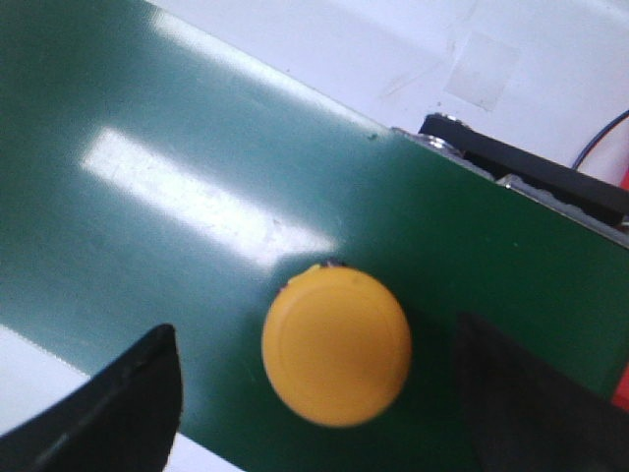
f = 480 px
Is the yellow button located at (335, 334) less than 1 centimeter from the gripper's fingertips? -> no
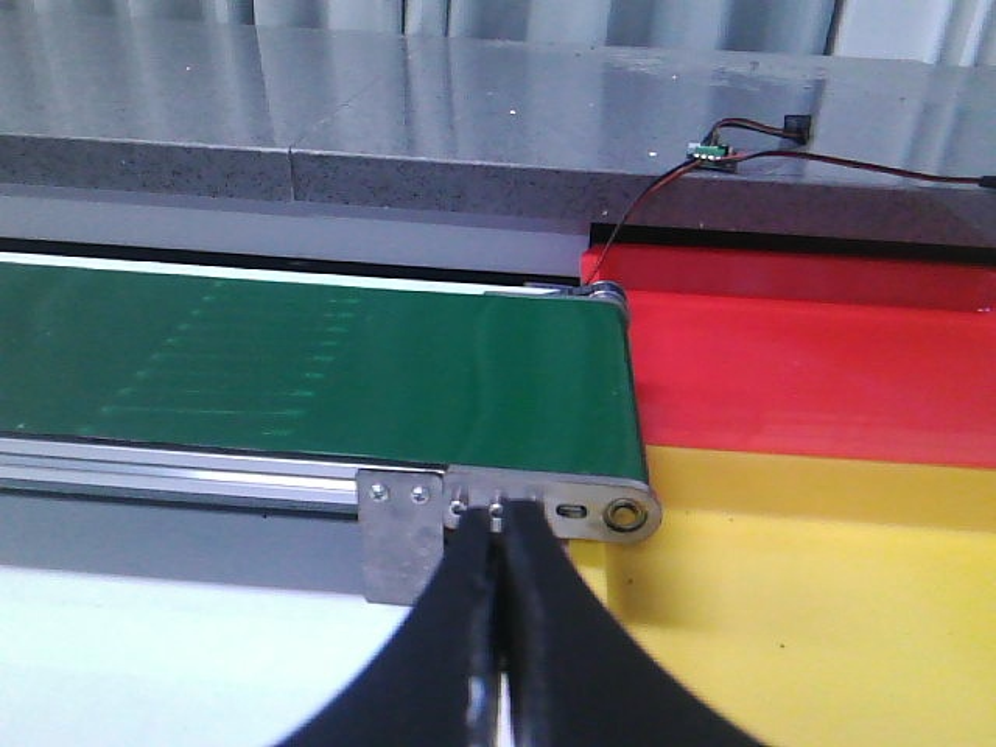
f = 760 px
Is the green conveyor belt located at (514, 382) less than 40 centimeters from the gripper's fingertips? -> yes
